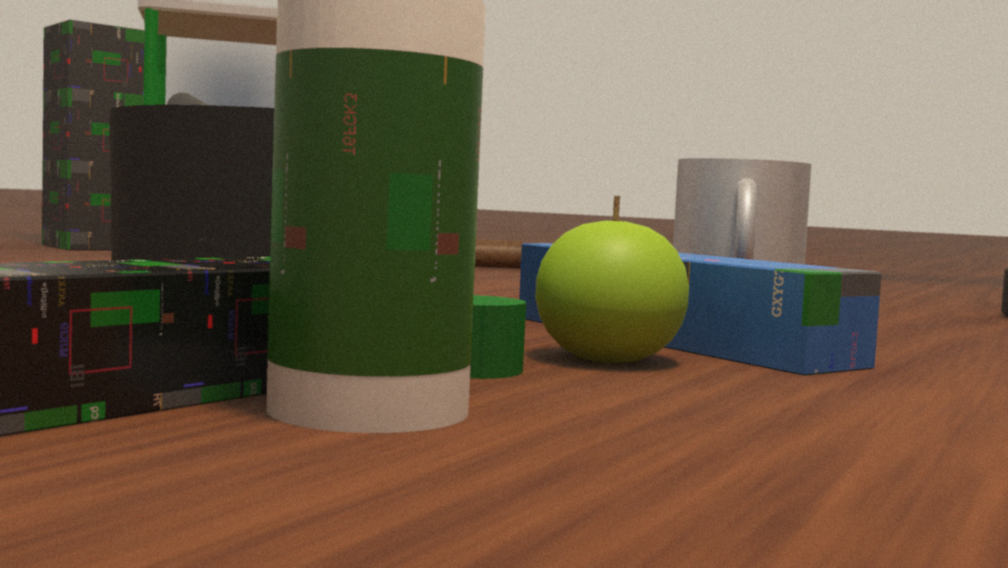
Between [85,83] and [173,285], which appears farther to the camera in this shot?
[85,83]

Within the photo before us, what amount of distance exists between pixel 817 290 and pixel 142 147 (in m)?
0.28

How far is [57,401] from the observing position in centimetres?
26.1

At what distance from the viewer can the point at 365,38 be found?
10.40 inches

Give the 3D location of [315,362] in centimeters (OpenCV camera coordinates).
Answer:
(-5.0, 2.1, 27.3)

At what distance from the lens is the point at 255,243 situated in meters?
0.42

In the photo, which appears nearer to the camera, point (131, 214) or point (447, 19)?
point (447, 19)

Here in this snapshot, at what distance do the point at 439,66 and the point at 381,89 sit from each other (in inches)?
0.68

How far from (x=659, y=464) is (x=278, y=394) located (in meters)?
0.10

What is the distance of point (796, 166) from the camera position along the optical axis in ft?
1.85

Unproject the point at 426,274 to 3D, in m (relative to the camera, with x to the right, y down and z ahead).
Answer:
(-0.021, -0.002, 0.274)

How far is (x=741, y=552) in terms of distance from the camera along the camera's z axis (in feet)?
0.63

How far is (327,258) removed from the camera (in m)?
0.27

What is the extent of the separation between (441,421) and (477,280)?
0.52m

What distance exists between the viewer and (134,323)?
27.7 centimetres

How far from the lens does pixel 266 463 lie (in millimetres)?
238

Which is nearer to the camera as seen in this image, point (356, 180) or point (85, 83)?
point (356, 180)
